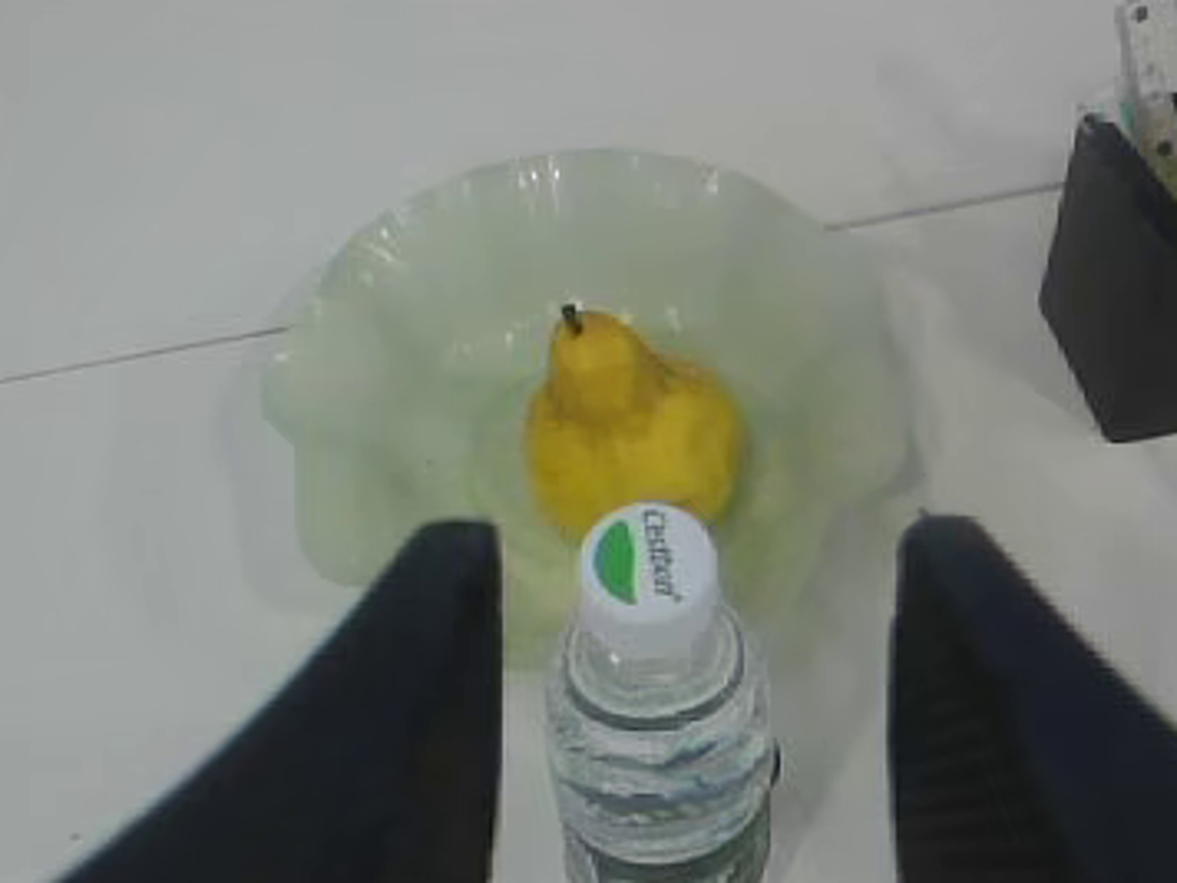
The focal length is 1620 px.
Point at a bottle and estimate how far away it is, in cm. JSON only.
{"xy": [659, 742], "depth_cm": 37.8}
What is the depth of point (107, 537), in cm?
57.4
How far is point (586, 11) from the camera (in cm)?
77.2
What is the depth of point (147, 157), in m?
0.710
